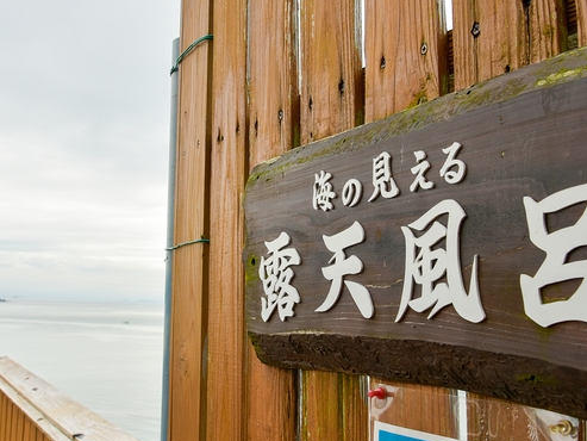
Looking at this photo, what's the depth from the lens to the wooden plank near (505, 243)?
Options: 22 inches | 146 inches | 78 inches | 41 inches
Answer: 22 inches
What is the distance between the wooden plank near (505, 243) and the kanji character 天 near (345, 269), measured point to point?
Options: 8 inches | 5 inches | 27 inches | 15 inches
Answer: 8 inches
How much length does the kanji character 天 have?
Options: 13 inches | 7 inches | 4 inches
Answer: 4 inches
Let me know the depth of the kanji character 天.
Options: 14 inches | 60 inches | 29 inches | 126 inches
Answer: 29 inches
